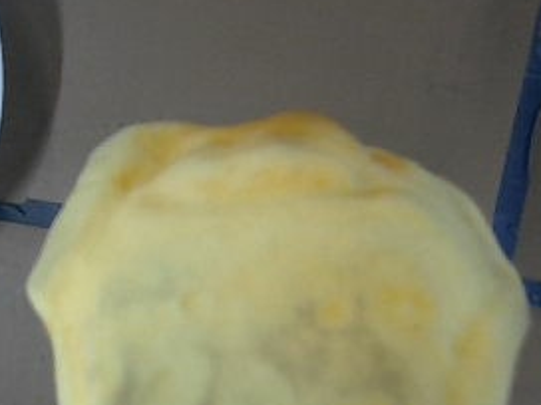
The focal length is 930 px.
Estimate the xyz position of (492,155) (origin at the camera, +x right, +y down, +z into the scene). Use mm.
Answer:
(79, -16, 339)

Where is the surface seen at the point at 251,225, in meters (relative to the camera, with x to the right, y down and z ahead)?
(-0.002, 0.003, 0.118)

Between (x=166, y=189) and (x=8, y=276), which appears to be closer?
(x=166, y=189)

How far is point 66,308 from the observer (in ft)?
0.427

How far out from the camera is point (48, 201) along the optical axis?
33.6cm

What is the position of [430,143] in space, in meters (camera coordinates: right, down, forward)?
(0.057, -0.021, 0.337)

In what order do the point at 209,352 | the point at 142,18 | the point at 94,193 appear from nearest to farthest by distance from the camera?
the point at 209,352 < the point at 94,193 < the point at 142,18

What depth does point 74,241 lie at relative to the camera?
13.4 centimetres

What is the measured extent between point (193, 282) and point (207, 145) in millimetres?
21

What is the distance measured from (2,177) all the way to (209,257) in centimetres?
23.4

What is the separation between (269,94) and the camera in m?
0.332

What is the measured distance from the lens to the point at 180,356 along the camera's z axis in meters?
0.117

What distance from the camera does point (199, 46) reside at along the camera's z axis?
1.076 ft

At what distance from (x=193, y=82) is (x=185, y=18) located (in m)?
0.022

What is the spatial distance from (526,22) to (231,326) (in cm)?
24.7

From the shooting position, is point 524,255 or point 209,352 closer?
point 209,352

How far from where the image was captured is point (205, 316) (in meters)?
0.117

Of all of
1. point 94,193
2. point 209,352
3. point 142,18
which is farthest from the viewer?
point 142,18

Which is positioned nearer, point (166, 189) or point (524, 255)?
point (166, 189)

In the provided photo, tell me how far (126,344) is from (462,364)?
0.141ft

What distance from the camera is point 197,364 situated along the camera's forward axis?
11.6cm

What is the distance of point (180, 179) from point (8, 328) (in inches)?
9.46

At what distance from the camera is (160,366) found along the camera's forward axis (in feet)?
0.389
